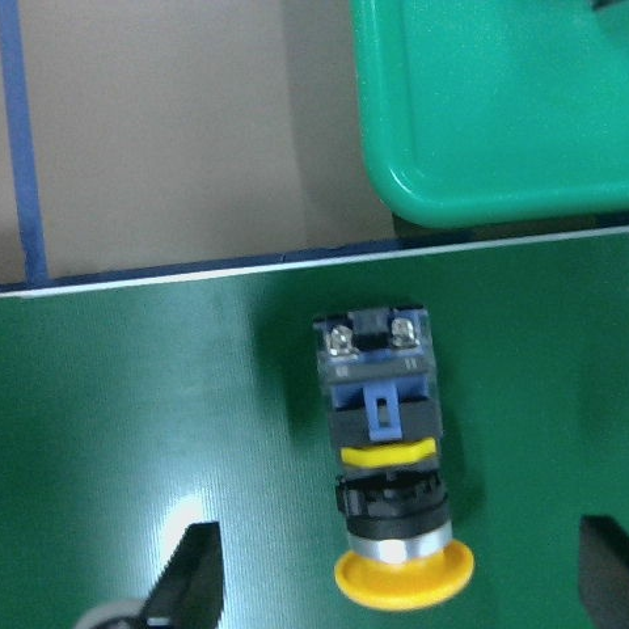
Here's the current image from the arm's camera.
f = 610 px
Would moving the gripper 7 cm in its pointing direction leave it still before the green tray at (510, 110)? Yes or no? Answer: Yes
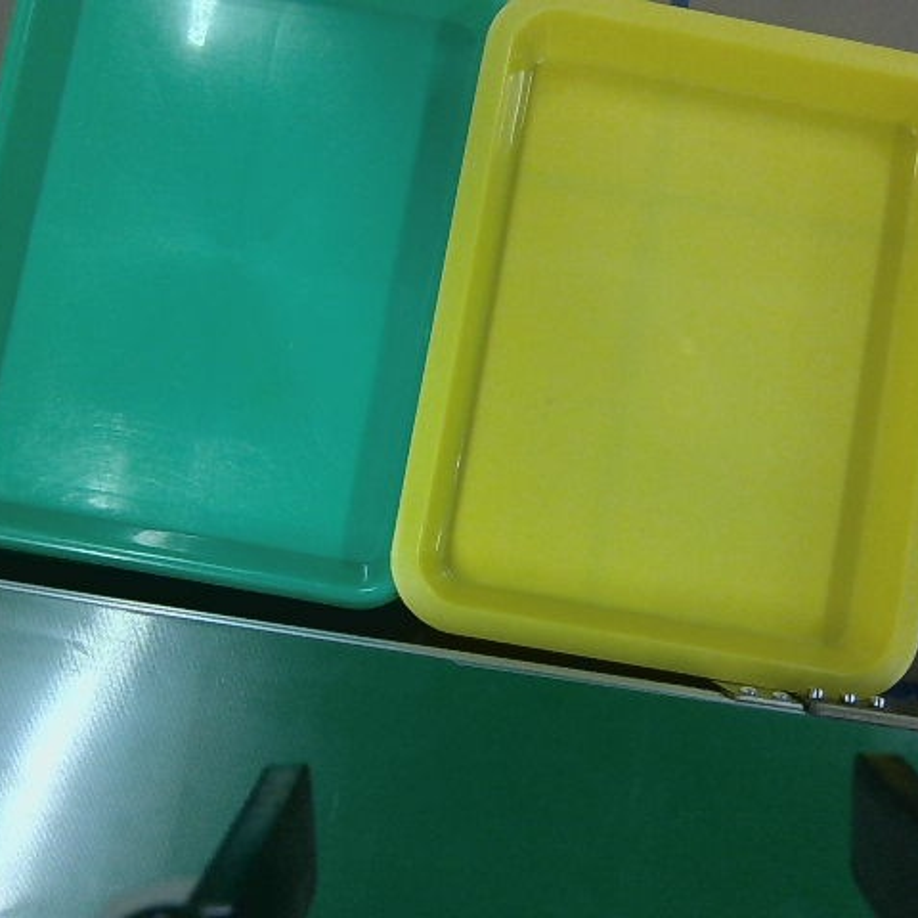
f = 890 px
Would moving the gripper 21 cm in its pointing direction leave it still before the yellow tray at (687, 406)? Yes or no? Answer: Yes
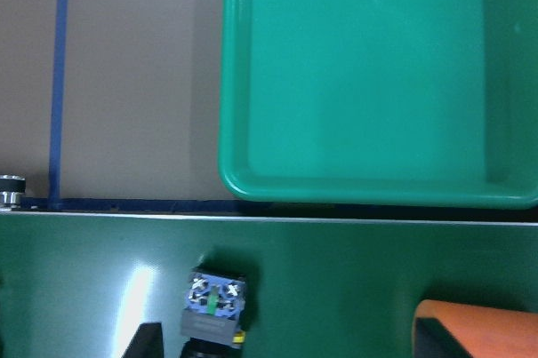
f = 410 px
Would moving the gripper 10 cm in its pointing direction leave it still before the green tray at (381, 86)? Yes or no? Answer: Yes
